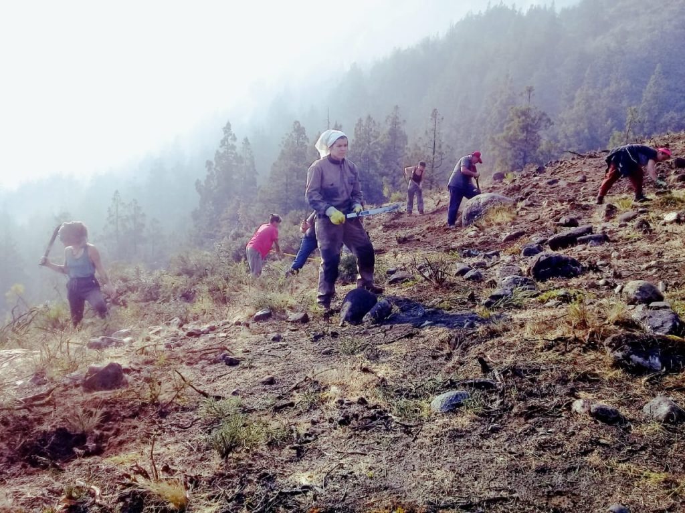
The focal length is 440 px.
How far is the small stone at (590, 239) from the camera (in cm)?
510.5
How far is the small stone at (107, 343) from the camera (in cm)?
411.7
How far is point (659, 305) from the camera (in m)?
2.809
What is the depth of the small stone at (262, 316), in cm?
452.0
